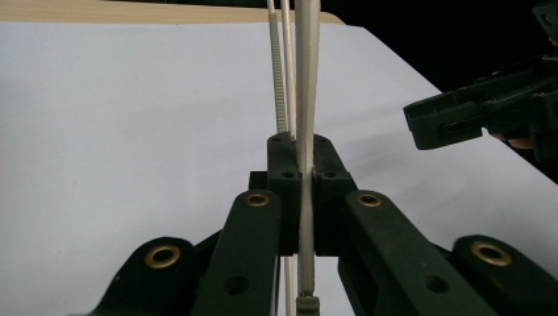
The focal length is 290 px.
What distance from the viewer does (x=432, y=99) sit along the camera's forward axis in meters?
0.237

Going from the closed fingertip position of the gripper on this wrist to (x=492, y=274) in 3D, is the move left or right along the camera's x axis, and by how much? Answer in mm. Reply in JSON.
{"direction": "right", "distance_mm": 31}

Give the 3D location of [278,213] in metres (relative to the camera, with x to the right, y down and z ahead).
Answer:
(0.000, 0.014, 0.072)

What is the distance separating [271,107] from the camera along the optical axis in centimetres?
34.1

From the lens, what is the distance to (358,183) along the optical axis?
303mm

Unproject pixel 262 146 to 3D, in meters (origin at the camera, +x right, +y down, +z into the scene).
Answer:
(-0.017, -0.012, 0.296)

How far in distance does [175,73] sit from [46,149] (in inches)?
6.06

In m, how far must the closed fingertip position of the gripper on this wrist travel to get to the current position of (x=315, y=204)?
0.027

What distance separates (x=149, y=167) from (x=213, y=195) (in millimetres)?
59

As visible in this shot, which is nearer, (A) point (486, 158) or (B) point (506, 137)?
(B) point (506, 137)

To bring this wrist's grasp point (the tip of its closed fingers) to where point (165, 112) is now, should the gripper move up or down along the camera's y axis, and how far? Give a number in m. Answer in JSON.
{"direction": "up", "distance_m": 0.048}

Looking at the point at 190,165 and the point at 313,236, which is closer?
the point at 313,236

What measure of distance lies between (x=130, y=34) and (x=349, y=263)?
385mm

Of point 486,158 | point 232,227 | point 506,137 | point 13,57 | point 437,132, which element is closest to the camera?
point 232,227

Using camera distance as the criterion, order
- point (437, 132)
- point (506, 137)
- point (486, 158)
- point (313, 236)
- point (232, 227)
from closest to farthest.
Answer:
point (232, 227)
point (313, 236)
point (437, 132)
point (506, 137)
point (486, 158)

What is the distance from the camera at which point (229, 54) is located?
38.6cm

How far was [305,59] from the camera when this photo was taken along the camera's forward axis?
0.249ft

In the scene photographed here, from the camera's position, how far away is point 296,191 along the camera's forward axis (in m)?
0.084

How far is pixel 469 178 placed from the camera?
36.7 cm

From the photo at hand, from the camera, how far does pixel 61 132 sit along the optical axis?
23.7cm

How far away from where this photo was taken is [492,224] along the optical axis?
324 mm

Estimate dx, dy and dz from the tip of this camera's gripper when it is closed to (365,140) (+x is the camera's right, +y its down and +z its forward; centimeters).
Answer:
(9.7, -2.4, 24.4)

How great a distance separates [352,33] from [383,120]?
0.253 m

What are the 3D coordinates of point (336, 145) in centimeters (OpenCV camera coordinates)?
(6.6, -1.5, 33.1)

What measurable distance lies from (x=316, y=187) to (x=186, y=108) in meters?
0.245

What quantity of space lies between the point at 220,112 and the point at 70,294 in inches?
7.92

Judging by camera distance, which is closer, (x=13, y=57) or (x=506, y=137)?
(x=506, y=137)
